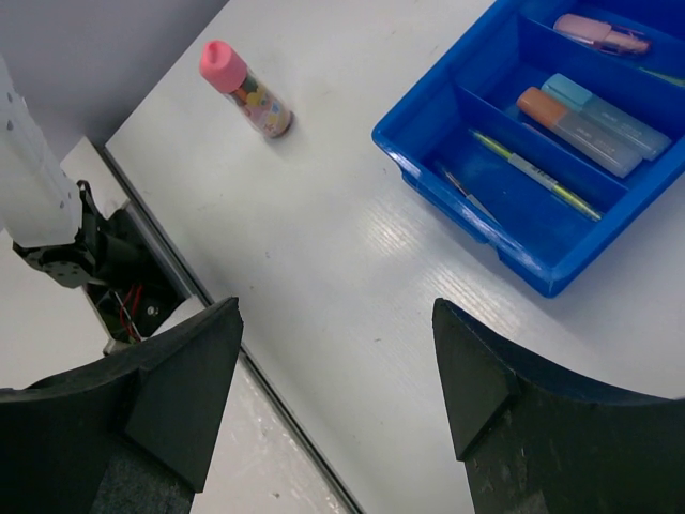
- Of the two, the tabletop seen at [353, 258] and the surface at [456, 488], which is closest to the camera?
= surface at [456, 488]
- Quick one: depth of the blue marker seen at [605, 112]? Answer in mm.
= 354
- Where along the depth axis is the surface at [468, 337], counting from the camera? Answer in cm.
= 10.3
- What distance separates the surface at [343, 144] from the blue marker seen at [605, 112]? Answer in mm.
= 258
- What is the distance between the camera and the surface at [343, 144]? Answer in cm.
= 47.9
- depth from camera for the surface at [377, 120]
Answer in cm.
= 47.1
